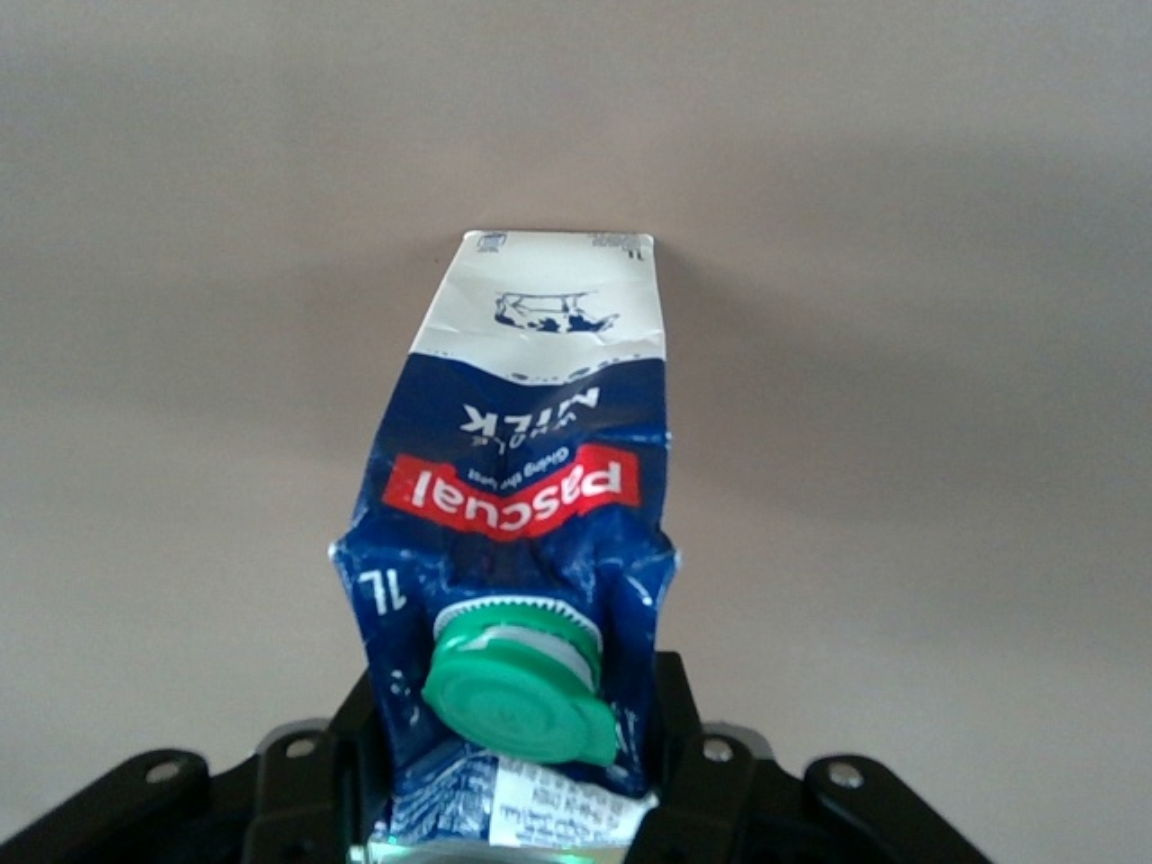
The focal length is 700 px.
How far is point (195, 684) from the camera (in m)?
0.443
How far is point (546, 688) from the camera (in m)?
0.111
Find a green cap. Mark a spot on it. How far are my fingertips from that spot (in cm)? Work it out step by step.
Where the fingertips would meet: at (534, 688), depth ≈ 16.4 cm
Green cap: at (513, 679), depth ≈ 11.1 cm
Ahead = object depth - fingertip depth = 11.1 - 16.4 = -5.3 cm
Right of the fingertips ≈ 0.0 cm
Down from the fingertips ≈ -2.1 cm
Total distance = √(ahead² + right² + down²) = √((-5.3)² + 0.0² + (-2.1)²) = 5.7 cm
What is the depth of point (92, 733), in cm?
48.1
